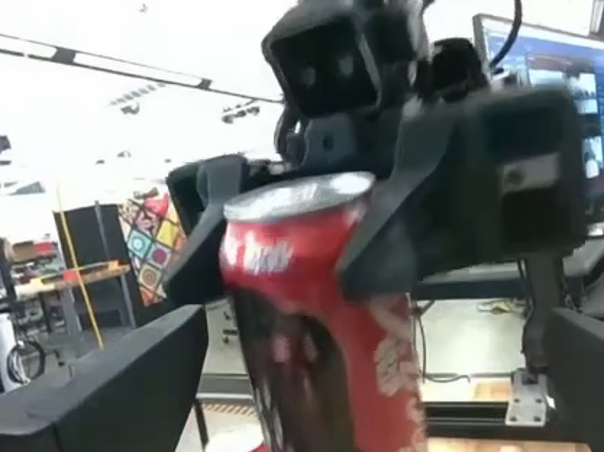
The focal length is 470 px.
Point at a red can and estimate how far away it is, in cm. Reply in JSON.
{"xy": [328, 348], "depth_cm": 14.8}
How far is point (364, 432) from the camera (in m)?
0.160
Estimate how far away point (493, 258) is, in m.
0.172
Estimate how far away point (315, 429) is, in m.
0.158
